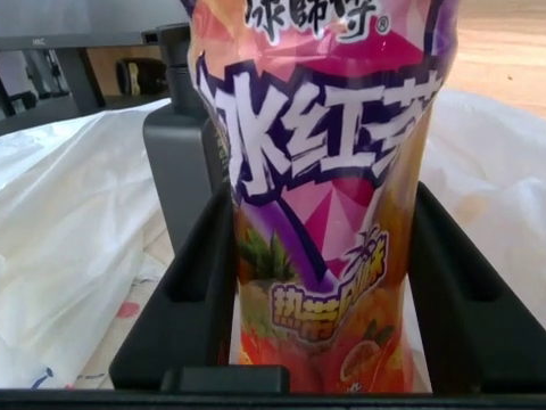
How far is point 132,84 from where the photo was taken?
0.677 meters

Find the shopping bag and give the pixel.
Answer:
(33, 251)

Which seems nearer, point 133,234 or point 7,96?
point 133,234

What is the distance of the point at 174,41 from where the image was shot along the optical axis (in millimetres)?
150

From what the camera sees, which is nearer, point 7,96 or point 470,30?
point 470,30

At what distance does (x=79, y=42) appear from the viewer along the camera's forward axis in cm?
46.7

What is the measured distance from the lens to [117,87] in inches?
26.80

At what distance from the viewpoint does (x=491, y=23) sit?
37.6cm

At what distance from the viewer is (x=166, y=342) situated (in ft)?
0.235

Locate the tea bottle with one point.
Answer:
(329, 228)

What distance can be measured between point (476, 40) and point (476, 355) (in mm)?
429

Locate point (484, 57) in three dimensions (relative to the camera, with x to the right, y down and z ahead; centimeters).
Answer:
(23.5, -16.4, 39.4)

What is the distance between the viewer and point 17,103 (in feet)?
3.446

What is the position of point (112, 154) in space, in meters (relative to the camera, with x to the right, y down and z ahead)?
(-0.094, -0.030, 0.222)

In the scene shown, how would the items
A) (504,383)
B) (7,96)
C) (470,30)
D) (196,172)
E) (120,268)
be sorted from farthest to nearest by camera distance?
1. (7,96)
2. (470,30)
3. (120,268)
4. (196,172)
5. (504,383)

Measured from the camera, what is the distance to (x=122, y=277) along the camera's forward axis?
219 millimetres

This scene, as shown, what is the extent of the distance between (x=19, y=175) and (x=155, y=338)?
16.0 cm

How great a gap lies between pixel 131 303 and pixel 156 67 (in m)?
0.561
